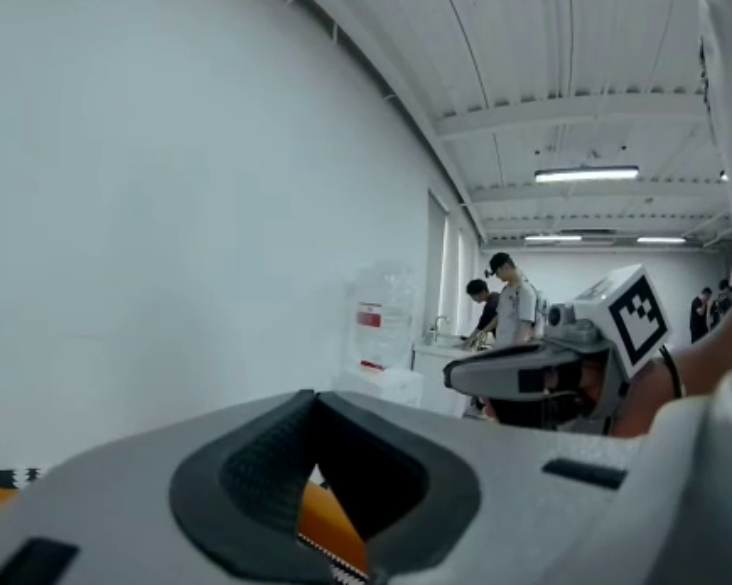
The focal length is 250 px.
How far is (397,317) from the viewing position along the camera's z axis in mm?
1409

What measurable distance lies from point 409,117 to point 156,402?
290.2 cm

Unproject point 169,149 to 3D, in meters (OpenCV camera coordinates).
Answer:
(-0.637, -0.476, 0.609)

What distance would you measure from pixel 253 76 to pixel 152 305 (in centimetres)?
108.7

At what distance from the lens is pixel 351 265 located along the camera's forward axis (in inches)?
59.80

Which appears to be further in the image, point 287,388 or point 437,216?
point 437,216

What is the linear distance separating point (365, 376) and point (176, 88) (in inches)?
61.35

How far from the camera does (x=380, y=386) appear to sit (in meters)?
1.250

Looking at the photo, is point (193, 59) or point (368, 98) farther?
point (368, 98)

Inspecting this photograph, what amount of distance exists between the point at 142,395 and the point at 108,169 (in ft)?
2.302

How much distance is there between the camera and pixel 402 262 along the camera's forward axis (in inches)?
84.60

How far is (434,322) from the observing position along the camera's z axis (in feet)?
9.572

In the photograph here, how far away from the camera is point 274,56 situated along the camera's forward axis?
3.054 ft

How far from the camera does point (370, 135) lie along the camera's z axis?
1719 millimetres

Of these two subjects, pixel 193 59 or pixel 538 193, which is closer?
pixel 193 59

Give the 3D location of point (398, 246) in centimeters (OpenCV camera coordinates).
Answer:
(27.4, -37.0, 208.5)

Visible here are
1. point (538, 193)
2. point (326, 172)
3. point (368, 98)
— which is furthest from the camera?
point (538, 193)

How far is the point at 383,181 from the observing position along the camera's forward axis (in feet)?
6.149

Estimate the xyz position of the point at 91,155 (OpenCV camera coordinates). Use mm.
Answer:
(-758, -381, 403)

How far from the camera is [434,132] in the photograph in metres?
2.323

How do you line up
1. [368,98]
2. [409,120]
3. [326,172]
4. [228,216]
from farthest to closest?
[409,120] → [368,98] → [326,172] → [228,216]

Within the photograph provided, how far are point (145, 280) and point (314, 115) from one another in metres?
1.213

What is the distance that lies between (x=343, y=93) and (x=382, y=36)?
20.11 inches
